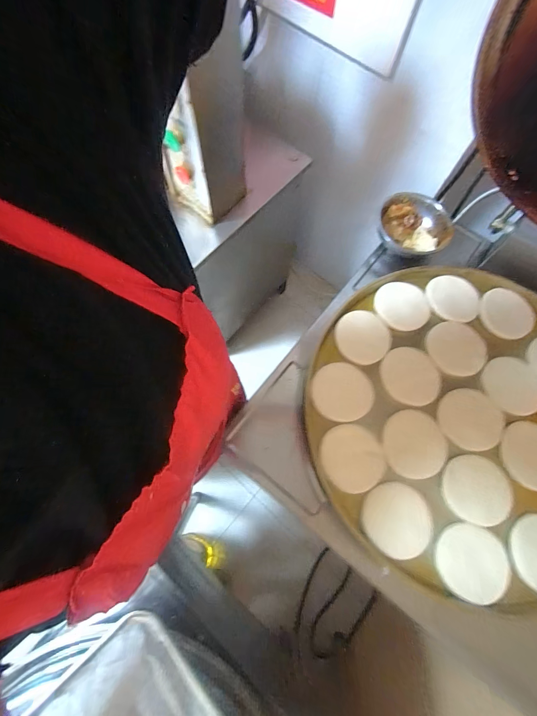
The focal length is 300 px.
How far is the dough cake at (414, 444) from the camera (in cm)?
59.3
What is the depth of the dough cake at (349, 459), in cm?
57.9
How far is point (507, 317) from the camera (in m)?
0.691
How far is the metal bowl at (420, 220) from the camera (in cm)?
80.3
